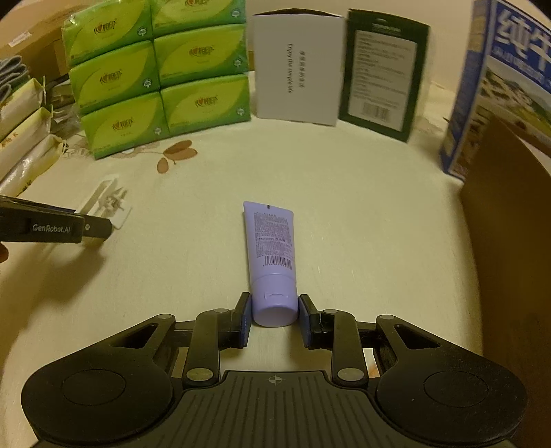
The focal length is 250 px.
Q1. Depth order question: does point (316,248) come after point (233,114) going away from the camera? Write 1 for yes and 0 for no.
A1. 0

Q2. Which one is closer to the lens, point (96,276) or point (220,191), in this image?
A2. point (96,276)

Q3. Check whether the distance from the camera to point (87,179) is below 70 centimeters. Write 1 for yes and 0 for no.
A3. 1

